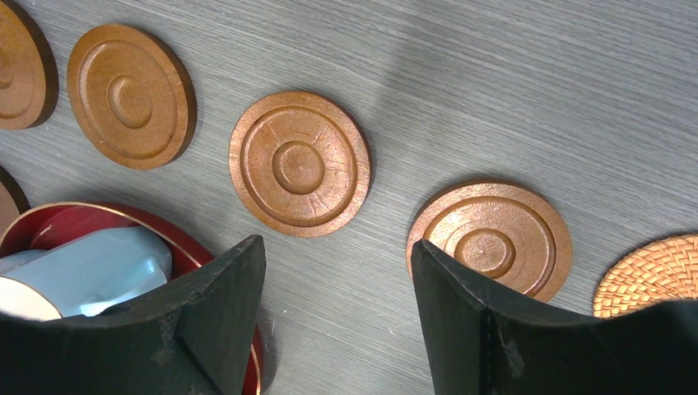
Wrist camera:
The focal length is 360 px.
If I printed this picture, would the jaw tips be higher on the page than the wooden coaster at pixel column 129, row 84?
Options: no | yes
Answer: no
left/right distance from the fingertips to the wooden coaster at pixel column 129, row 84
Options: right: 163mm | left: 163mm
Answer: left: 163mm
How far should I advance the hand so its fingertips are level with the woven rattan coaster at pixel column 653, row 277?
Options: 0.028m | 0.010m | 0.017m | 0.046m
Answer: 0.028m
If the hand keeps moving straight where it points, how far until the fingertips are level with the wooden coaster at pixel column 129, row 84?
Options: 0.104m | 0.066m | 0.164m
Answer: 0.164m
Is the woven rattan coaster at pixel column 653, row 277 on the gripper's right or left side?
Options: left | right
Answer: right
